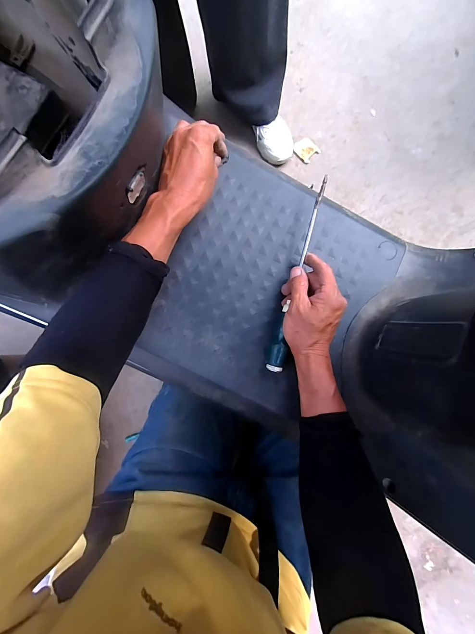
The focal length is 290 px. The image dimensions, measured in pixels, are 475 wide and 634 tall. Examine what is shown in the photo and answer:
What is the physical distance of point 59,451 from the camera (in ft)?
0.73

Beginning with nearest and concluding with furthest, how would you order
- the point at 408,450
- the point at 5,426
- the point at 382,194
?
1. the point at 5,426
2. the point at 408,450
3. the point at 382,194

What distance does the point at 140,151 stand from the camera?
294 millimetres

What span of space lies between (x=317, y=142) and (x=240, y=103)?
26.0 cm

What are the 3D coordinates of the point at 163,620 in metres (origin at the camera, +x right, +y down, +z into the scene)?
(-0.057, 0.234, 0.220)

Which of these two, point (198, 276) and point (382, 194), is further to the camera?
point (382, 194)

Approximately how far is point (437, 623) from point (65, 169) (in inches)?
49.23

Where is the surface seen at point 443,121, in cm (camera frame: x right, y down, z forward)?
(58.5, -55.3, 81.2)

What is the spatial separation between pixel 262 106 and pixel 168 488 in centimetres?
88.7

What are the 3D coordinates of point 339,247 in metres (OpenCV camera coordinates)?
(0.162, -0.111, 0.456)

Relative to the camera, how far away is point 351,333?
1.465 ft

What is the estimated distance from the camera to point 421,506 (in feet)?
1.14

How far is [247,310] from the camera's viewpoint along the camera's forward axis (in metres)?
0.43

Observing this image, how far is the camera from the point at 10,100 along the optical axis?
1.374 feet

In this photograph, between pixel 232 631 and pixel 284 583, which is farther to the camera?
pixel 284 583

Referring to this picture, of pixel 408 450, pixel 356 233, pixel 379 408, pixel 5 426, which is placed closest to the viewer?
pixel 5 426

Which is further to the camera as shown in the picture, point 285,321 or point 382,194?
point 382,194

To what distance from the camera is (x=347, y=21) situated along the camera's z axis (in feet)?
2.82

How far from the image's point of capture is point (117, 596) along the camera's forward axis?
21.3 cm

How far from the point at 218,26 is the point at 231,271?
1.766 feet

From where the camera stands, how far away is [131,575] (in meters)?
0.24

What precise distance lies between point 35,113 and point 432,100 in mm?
977

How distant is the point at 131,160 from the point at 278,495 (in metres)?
0.56
